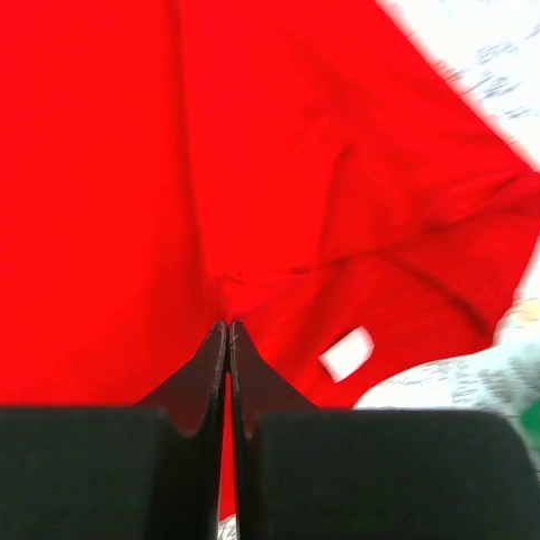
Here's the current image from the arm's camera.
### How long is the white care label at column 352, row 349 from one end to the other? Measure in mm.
approximately 30mm

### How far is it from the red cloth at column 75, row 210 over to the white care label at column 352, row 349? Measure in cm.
approximately 17.3cm

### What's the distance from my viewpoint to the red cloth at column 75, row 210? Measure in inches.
approximately 9.9in

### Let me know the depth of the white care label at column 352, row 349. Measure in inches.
approximately 9.4in

